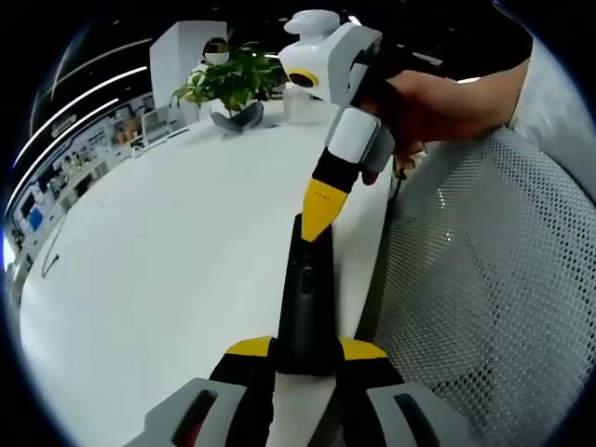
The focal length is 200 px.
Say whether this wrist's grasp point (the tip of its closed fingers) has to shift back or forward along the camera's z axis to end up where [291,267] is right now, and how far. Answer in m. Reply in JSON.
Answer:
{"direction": "forward", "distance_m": 0.030}

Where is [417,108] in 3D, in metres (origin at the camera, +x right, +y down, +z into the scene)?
(0.082, -0.098, 0.106)

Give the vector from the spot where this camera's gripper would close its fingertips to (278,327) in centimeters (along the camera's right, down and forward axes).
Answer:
(-1.8, 1.0, 0.1)

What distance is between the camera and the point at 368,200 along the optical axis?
242 millimetres

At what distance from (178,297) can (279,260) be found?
0.344ft

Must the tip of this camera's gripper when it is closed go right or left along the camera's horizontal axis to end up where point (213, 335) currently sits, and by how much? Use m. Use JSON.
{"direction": "left", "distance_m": 0.070}

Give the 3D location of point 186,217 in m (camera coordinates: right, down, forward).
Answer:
(-0.165, -0.030, 0.230)

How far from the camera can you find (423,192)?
0.599ft

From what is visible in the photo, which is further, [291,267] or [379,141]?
[291,267]

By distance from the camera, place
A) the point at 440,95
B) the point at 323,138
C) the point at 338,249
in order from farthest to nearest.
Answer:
the point at 323,138 > the point at 338,249 > the point at 440,95

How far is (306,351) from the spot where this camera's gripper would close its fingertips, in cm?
2.5

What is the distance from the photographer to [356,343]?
0.100m

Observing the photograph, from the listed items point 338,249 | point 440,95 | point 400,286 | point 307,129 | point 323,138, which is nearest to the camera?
point 440,95

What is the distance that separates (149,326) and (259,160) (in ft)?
1.052

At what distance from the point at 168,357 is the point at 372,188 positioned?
30.8cm

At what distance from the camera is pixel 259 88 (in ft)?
1.705

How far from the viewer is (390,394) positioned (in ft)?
0.173

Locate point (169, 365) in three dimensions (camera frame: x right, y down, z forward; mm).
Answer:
(-109, 99, 102)

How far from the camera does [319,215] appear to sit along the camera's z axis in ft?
0.440

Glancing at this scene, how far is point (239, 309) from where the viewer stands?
0.471 ft

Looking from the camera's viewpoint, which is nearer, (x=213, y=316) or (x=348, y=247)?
(x=213, y=316)

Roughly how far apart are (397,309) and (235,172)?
0.313 metres

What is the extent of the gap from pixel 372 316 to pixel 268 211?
162mm

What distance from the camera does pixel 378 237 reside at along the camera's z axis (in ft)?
0.640

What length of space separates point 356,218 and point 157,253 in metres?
0.240

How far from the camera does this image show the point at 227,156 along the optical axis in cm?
37.1
